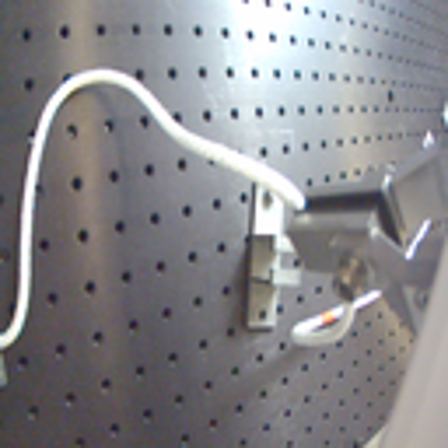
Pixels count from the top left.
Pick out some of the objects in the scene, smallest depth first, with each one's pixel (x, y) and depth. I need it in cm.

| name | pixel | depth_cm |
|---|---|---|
| metal pegboard | [138, 334] | 23.6 |
| metal mounting bracket | [267, 278] | 27.7 |

